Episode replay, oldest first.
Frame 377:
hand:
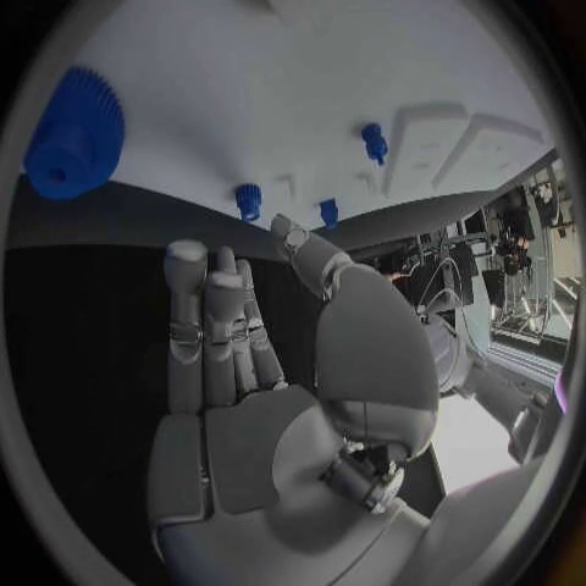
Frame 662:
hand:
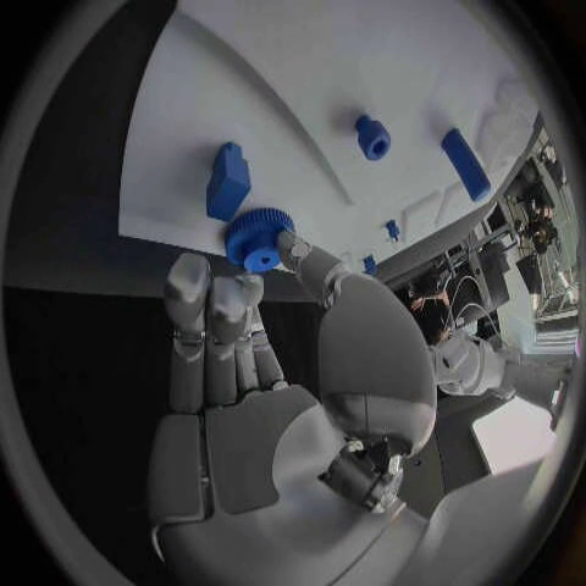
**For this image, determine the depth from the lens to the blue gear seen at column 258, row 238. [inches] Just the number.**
4.5

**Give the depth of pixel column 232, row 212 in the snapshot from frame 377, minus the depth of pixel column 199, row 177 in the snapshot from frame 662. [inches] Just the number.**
3.3

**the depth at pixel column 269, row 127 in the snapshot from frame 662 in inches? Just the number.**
2.5

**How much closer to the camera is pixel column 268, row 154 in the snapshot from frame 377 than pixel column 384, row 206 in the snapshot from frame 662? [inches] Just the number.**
1.8

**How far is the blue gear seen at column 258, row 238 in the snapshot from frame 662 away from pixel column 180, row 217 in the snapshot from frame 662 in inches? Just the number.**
2.2

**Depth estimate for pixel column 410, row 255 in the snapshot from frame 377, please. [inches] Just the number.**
41.9

